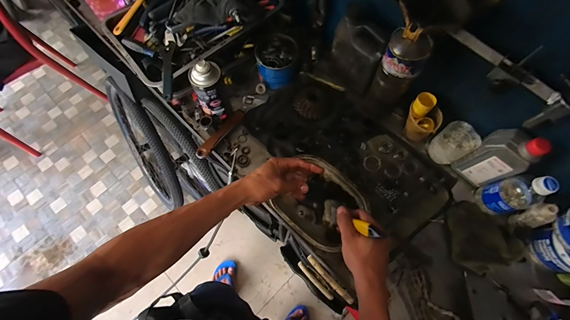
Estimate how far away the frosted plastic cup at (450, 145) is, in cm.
61.7
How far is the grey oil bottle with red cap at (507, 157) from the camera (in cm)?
56.5
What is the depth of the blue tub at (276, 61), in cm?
68.7
